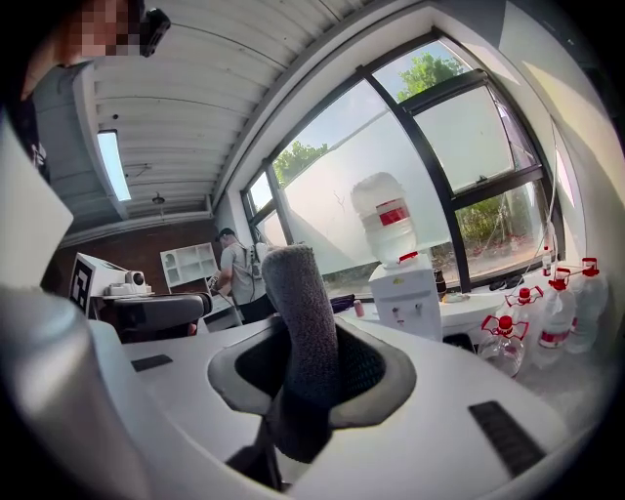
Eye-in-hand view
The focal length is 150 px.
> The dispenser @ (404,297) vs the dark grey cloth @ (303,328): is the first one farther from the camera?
Yes.
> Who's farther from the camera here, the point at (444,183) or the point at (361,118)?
The point at (361,118) sits farther back.
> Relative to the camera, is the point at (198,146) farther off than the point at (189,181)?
No.
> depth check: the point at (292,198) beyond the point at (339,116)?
Yes.
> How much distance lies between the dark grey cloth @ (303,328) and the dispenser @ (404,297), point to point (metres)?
Somewhere around 0.72 metres.
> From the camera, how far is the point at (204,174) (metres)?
Its depth is about 2.10 metres.
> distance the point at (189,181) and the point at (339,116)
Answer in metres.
Best guess: 2.59 metres.
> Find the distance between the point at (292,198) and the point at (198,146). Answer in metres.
~1.55 metres
